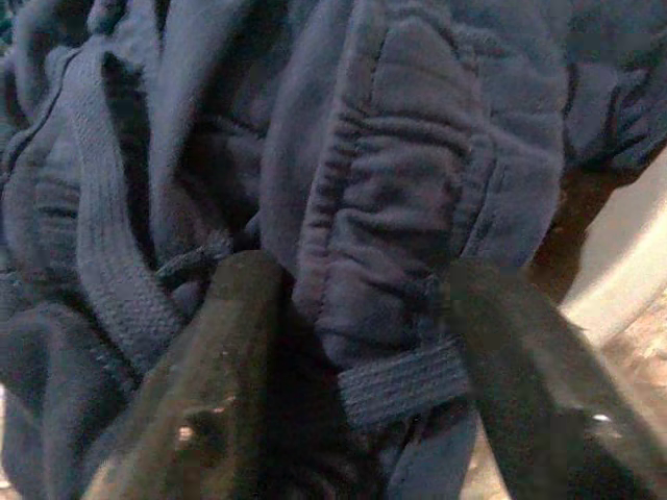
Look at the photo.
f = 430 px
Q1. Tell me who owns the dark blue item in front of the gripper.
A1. I can't tell from the photo who owns it.

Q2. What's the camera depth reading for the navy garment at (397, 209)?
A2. Roughly 10 centimetres

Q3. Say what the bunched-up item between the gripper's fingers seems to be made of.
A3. It seems to be made of soft woven or knitted fabric.

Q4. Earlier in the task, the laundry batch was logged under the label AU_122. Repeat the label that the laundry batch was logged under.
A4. AU_122

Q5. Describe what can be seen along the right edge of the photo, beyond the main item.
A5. A pale curved rim and a brownish surface

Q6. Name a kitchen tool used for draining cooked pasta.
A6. A colander

